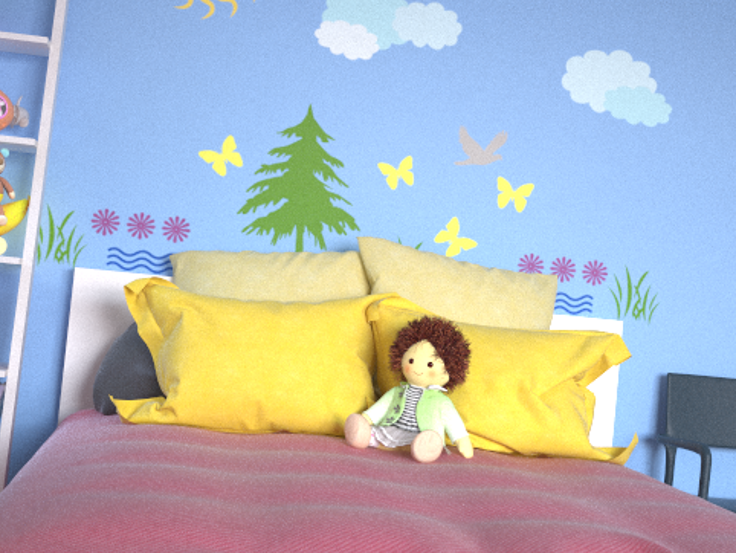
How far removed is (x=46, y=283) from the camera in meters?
3.74

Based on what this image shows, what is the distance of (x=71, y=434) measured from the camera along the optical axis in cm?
308

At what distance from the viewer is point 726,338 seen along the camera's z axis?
400cm

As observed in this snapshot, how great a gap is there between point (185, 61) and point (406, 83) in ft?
2.07

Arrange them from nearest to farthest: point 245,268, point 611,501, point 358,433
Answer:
point 611,501 < point 358,433 < point 245,268

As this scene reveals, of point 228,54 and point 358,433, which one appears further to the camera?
point 228,54

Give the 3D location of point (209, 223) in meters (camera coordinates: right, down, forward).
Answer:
(-0.44, -0.15, 3.80)

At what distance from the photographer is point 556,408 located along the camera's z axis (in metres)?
3.19

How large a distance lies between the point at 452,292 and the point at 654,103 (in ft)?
3.11

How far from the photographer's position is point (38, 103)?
3735 mm

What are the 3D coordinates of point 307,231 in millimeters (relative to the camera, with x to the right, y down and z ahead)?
(-170, -128, 3836)

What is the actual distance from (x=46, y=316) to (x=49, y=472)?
133 cm

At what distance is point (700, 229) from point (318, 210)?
114 centimetres

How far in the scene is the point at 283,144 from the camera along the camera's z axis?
3.83 metres

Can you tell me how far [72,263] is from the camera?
3.75 metres

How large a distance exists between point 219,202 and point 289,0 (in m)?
0.61

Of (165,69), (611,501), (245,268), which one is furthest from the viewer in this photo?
(165,69)

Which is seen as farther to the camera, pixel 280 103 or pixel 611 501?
pixel 280 103

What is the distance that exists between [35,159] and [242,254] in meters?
0.59

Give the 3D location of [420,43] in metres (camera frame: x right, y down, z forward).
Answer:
(0.15, -0.67, 3.88)

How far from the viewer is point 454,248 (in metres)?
3.89

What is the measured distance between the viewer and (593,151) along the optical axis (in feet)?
13.0
